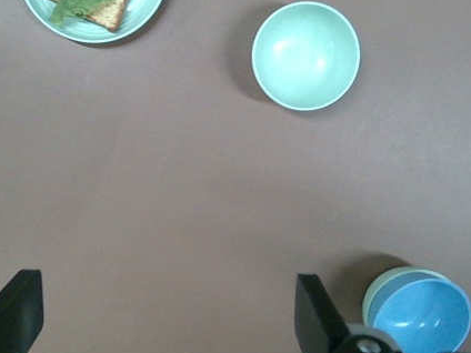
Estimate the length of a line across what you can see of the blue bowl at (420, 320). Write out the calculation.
Actual size ~ 13.6 cm
Edges: (376, 279), (462, 343)
Apparent size = sqrt((462 - 376)**2 + (343 - 279)**2) = 107 px
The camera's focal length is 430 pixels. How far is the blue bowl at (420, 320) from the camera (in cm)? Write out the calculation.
Depth = focal length * actual size / apparent size = 430 * 13.6 / 107 = 54.7 cm
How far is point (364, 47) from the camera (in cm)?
58.8
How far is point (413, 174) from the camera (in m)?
0.605
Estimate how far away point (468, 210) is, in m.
0.611
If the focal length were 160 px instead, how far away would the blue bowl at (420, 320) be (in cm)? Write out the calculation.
Depth = focal length * actual size / apparent size = 160 * 13.6 / 107 = 20.3 cm
